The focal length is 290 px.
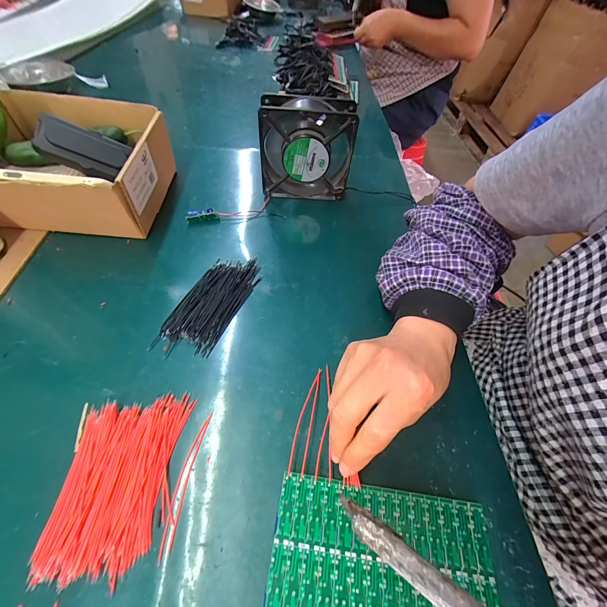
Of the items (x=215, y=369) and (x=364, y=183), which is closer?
(x=215, y=369)

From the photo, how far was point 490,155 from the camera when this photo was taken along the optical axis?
1.654 metres

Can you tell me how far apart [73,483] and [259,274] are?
245 mm

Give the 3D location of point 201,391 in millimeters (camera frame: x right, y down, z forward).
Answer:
(-95, 82, 265)

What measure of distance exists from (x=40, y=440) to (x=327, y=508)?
0.241m

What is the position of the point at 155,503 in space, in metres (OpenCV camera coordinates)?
(-0.112, 0.151, 0.216)

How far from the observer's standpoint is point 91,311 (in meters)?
0.308

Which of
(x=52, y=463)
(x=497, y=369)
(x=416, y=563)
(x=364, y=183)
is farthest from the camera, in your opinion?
(x=364, y=183)

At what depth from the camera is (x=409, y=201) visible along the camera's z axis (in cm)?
44.4

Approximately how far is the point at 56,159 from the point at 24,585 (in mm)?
414

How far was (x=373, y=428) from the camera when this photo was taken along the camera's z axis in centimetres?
19.2

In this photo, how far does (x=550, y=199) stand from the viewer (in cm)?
23.6

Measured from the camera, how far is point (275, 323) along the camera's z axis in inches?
12.26

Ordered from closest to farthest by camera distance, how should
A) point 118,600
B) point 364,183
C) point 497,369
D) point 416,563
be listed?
point 416,563 → point 118,600 → point 497,369 → point 364,183

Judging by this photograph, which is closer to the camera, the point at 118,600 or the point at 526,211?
the point at 118,600

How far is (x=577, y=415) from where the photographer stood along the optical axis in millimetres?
185

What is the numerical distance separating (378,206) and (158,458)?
420mm

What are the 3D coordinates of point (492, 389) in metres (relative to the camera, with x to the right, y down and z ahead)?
(0.204, 0.093, 0.309)

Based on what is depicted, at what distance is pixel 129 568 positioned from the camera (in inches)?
7.66

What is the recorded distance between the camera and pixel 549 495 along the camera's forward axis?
0.253 meters

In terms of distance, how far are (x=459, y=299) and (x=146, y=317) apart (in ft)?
1.036

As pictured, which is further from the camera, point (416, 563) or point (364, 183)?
point (364, 183)

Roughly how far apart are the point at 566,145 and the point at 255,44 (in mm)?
910
